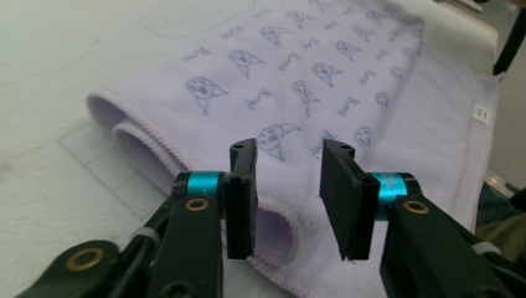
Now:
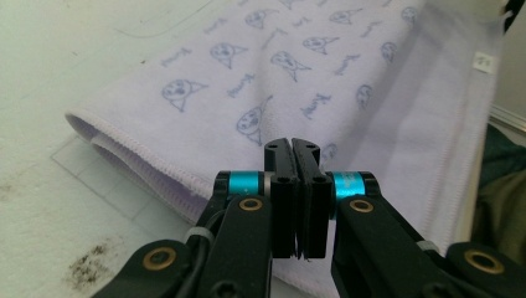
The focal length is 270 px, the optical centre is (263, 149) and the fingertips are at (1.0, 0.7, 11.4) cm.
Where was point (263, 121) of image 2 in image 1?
[283, 140]
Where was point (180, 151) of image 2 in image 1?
[203, 154]
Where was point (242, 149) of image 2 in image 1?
[265, 164]
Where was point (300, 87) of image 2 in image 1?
[314, 111]
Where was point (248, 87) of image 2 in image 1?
[266, 102]
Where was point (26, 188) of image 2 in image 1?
[27, 170]
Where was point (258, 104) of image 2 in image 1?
[276, 122]
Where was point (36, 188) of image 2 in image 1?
[38, 171]
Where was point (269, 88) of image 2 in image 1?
[285, 107]
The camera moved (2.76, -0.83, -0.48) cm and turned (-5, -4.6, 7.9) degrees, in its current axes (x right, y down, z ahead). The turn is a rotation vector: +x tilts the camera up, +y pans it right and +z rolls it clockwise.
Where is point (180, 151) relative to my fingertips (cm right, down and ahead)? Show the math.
Same point in image 1: (203, 154)
Lens distortion: small
Corrected for the turn = (203, 154) rotated by (5, 4.6, -7.9) degrees = (225, 137)
Disparity in x = 225 - 180 = 45 px
Pixels from centre = 225 - 263 = -38 px
Depth = (focal length · move right - pixels from centre · move ahead) / disparity = (270 · 2.76 - (-38) · (-0.48)) / 45 = (745.2 - 18.24) / 45 = 726.96 / 45 = 16.2 cm
Right of the camera = (x - centre x) · depth / focal length = (180 - 263) · 16.2 / 270 = -5.0 cm
Down from the camera = (y - centre y) · depth / focal length = (151 - 149) · 16.2 / 270 = 0.1 cm
Offset = (right, down, depth) - fingertips = (-5.0, 0.1, 16.2) - (1.0, 0.7, 11.4) = (-6.0, -0.6, 4.8) cm
Between the fingers? no
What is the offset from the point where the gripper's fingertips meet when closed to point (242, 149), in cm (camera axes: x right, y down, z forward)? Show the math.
Same point in image 1: (265, 164)
Lens distortion: small
Corrected for the turn = (265, 164) rotated by (5, 4.6, -7.9) degrees = (287, 139)
Disparity in x = 287 - 242 = 45 px
Pixels from centre = 287 - 263 = 24 px
Depth = (focal length · move right - pixels from centre · move ahead) / disparity = (270 · 2.76 - 24 · (-0.48)) / 45 = (745.2 - (-11.52)) / 45 = 756.72 / 45 = 16.8 cm
Right of the camera = (x - centre x) · depth / focal length = (242 - 263) · 16.8 / 270 = -1.3 cm
Down from the camera = (y - centre y) · depth / focal length = (149 - 149) · 16.8 / 270 = 0.0 cm
Offset = (right, down, depth) - fingertips = (-1.3, 0.0, 16.8) - (1.0, 0.7, 11.4) = (-2.3, -0.7, 5.4) cm
Between the fingers? no
